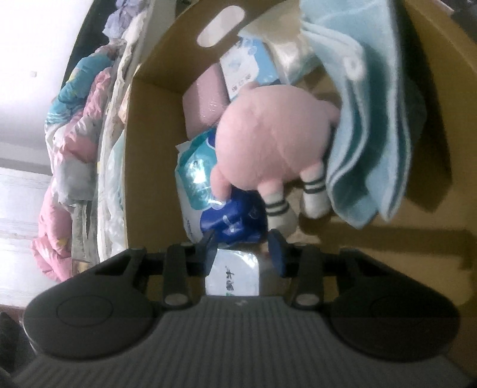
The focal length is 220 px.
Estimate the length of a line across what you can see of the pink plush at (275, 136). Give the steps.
Actual size ≈ 11.2 cm
Edges: (267, 219), (281, 85)
Size in pixels = √((281 − 267)² + (219 − 85)²) = 135 px
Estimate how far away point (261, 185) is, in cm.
18.7
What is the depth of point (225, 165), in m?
0.193
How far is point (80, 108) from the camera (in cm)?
96.4
